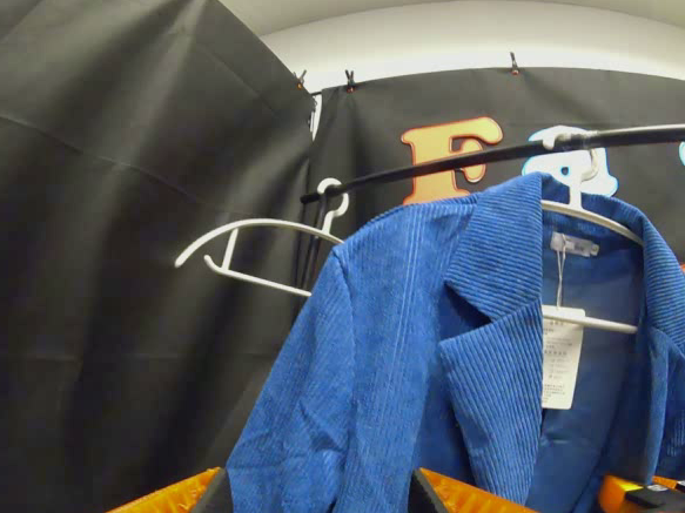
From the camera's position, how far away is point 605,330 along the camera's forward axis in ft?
0.784

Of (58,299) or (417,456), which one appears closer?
(417,456)

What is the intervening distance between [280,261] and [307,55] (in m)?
1.889

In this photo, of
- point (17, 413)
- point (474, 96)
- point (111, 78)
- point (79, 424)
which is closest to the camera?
point (17, 413)

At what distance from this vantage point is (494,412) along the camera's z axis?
0.202 meters

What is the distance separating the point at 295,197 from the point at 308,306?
866 millimetres

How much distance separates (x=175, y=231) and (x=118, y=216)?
13.7 cm

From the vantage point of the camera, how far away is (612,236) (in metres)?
0.260

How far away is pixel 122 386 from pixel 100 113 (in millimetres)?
549

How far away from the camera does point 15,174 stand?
0.378 m

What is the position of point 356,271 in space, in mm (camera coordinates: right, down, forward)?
(10, 12, 261)

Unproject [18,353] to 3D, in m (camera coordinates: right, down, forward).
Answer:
(-0.464, 0.143, 0.370)

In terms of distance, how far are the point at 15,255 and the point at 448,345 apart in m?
0.558

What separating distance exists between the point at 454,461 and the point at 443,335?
102 mm

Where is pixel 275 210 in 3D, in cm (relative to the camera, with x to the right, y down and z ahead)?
(-17.8, -14.2, 99.1)

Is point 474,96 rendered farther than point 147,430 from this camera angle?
Yes

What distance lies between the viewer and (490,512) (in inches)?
3.63

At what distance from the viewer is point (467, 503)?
103 mm

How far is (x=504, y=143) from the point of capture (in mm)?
839

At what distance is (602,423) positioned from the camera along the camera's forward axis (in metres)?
0.216

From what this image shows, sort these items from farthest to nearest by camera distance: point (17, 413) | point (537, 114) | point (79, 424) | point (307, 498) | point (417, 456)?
point (537, 114) > point (79, 424) > point (17, 413) > point (417, 456) > point (307, 498)

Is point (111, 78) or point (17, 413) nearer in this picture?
point (17, 413)

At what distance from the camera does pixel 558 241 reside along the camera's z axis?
27.5 centimetres
